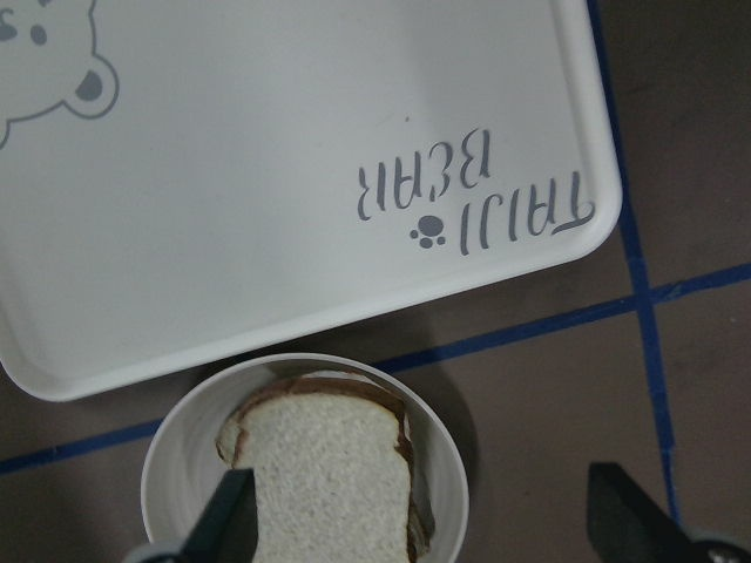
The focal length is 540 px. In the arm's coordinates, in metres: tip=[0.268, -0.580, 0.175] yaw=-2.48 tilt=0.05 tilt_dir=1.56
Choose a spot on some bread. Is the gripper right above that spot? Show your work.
Bread: at (324, 445)
Going straight down, the gripper lands at: (407, 338)
Gap right in the image ≈ -0.047 m
Gap up in the image ≈ -0.049 m
Image right, in the arm's axes = (cos(yaw), sin(yaw)) = (cos(-2.48), sin(-2.48)) = (-0.789, -0.614)
Image up, in the arm's axes = (-sin(yaw), cos(yaw)) = (0.614, -0.789)
Move = gap right × image right + gap up × image up = -0.047 × (-0.789, -0.614) + (-0.049) × (0.614, -0.789) = (0.007, 0.068) m
Goal = tip + move = (0.268, -0.580) + (0.007, 0.068) = (0.275, -0.512) m
Distance to move = √(0.007² + 0.068²) = 0.068 m
Lined up (within 0.02 m)? 0.068 ≥ 0.02, so no
